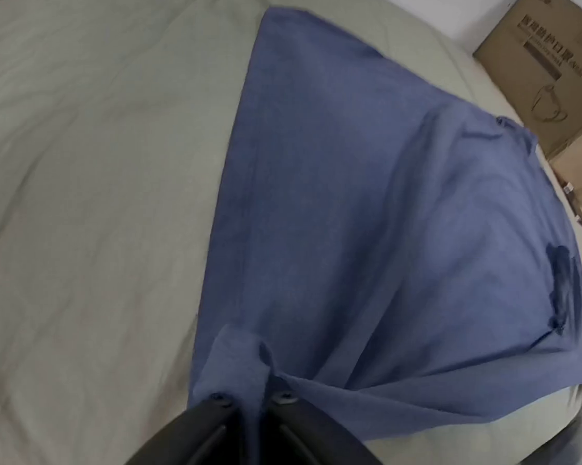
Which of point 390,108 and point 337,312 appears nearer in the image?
point 337,312

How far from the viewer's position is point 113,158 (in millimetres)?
159

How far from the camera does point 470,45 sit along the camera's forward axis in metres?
0.918

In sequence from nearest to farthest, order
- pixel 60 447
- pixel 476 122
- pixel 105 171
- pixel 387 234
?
pixel 60 447 < pixel 105 171 < pixel 387 234 < pixel 476 122

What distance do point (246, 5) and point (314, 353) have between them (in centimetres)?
41.5

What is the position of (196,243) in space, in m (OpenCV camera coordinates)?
(-0.051, 0.006, 0.154)

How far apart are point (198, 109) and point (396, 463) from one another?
282 mm

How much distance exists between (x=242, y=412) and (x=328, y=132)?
20.9cm

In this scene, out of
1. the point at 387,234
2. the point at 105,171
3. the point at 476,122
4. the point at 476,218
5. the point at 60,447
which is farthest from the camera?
the point at 476,122

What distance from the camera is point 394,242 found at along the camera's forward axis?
205 mm

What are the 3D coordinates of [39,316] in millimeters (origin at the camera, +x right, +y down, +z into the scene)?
(-124, 40, 105)

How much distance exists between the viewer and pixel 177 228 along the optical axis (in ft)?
0.507

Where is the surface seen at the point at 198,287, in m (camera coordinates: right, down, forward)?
(-0.048, 0.028, 0.145)

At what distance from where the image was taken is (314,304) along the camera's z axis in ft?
0.554

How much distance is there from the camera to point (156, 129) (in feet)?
0.590

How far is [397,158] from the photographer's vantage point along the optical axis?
0.827ft

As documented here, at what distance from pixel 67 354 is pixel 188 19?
1.100 ft

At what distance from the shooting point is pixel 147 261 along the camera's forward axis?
0.461ft

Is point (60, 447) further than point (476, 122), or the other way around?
point (476, 122)

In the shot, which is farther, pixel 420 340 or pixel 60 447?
pixel 420 340

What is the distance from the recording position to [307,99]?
0.241m

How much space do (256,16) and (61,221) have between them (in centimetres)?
33.4

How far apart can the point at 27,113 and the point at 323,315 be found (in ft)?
0.833
